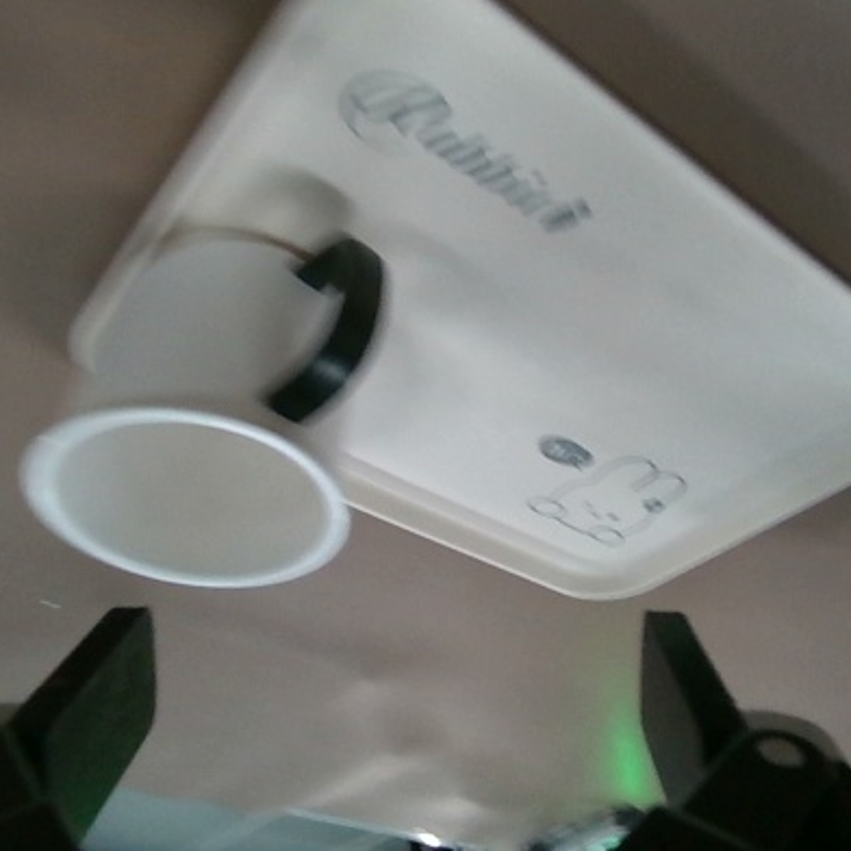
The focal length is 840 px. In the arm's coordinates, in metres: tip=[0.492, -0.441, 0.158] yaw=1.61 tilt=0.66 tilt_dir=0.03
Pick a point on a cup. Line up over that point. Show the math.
Cup: pixel (185, 472)
Where the gripper would land: (419, 201)
Error right in the image ≈ -0.086 m
Error up in the image ≈ -0.085 m
Image right, in the arm's axes = (cos(yaw), sin(yaw)) = (cos(1.61), sin(1.61)) = (-0.039, 0.999)
Image up, in the arm's axes = (-sin(yaw), cos(yaw)) = (-0.999, -0.039)
Move = error right × image right + error up × image up = -0.086 × (-0.039, 0.999) + (-0.085) × (-0.999, -0.039) = (0.088, -0.083) m
Goal = tip + move = (0.492, -0.441) + (0.088, -0.083) = (0.580, -0.524) m
Length of the move = √(0.088² + (-0.083)²) = 0.121 m
Lined up to begin with (within 0.02 m)? 0.121 ≥ 0.02, so no
